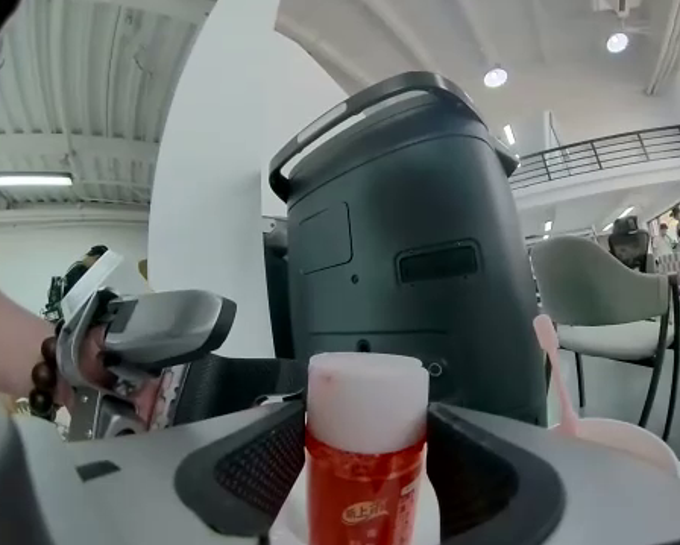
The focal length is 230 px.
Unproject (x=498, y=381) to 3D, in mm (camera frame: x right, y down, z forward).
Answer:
(227, 155, 262)

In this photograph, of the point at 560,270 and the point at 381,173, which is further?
the point at 560,270

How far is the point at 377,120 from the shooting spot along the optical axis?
403mm

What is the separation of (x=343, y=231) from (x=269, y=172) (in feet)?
0.838

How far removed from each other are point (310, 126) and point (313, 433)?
489mm

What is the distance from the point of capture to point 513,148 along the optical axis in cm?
390.8

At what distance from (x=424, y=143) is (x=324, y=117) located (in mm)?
189

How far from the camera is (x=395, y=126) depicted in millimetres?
379

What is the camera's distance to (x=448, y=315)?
30.3 cm

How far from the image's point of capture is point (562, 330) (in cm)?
60.1

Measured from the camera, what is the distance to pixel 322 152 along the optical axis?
49.1 centimetres

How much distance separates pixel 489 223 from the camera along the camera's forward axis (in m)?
0.295

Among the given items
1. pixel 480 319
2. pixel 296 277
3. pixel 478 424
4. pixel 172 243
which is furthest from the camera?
pixel 296 277

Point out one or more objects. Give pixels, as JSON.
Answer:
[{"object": "red bottle", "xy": [366, 519]}]

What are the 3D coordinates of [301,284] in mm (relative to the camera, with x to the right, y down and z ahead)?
(-87, 26, 515)

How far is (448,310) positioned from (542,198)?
208.81 inches

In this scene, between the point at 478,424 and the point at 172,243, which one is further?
the point at 172,243

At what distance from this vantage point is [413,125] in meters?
0.360
